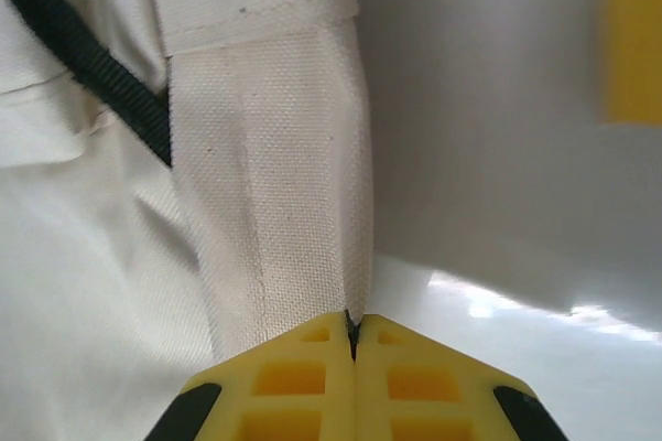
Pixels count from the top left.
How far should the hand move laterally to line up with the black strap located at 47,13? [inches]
left: 2.8
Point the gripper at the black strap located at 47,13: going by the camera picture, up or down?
up
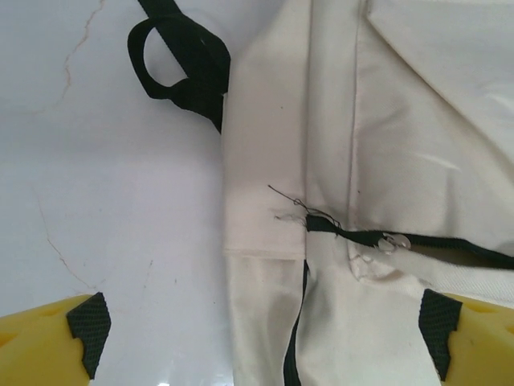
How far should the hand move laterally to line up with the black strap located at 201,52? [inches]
left: 1.8
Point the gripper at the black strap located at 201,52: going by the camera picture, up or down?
up
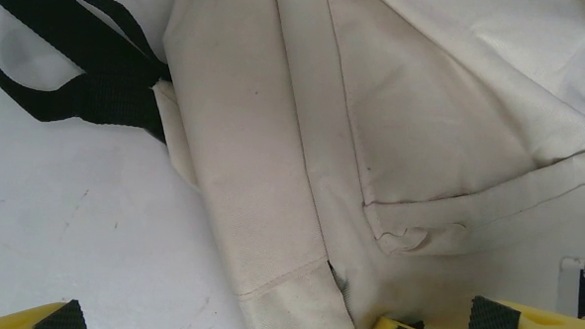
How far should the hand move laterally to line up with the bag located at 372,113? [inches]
right: 2.0
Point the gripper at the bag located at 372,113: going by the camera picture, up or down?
up
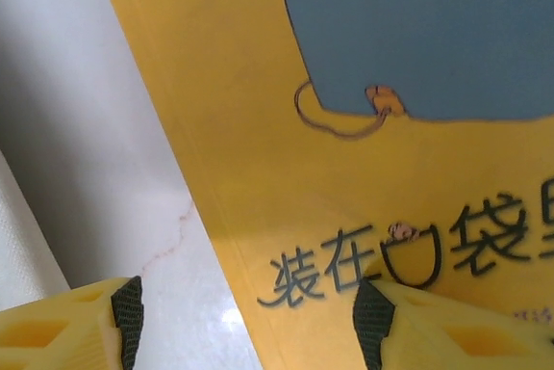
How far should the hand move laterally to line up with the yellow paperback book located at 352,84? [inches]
right: 0.8
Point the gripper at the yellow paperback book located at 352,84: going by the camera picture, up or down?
up
